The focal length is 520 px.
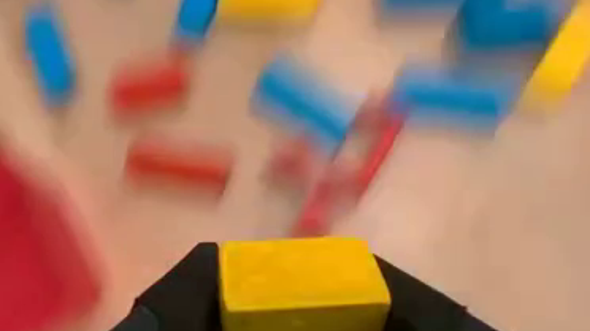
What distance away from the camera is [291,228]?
0.364 m

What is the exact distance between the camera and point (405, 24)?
39.1 centimetres

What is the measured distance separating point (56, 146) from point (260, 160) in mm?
166

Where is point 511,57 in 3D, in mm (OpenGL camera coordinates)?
(151, 76, -379)

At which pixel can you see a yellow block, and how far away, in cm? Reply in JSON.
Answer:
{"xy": [300, 312], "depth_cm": 7.3}

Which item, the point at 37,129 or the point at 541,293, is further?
the point at 37,129

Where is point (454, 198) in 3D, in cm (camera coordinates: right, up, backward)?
(10.7, -2.3, -36.0)

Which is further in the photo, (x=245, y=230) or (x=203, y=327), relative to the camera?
(x=245, y=230)

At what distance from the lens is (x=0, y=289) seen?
14.56 inches

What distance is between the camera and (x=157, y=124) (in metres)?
0.389

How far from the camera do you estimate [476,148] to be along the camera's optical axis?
367mm

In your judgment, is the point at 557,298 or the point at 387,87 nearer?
the point at 557,298

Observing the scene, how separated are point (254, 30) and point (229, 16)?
0.081ft

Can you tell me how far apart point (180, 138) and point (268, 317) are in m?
0.326

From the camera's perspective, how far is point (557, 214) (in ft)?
1.158

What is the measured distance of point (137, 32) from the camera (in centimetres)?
41.0

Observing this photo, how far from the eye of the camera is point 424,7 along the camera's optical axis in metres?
0.392

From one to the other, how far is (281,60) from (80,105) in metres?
0.166
